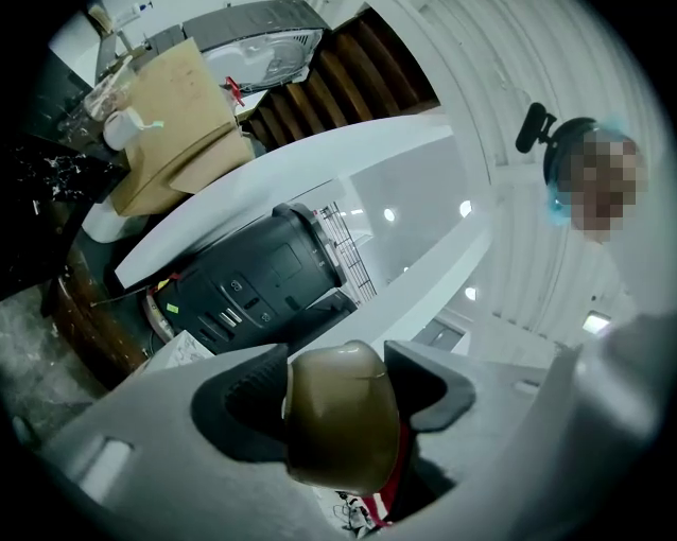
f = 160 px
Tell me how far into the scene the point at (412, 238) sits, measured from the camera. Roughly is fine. It's roughly 505 centimetres from the lens.
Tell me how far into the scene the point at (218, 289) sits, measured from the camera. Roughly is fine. It's roughly 63 centimetres from the lens.
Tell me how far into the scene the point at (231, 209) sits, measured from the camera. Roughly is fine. It's roughly 65 centimetres from the lens.
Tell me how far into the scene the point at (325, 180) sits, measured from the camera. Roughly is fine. It's roughly 168 centimetres from the lens.
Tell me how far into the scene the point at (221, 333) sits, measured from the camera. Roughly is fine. It's roughly 69 centimetres from the lens.
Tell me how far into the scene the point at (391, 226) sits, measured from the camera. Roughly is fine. It's roughly 537 centimetres from the lens.
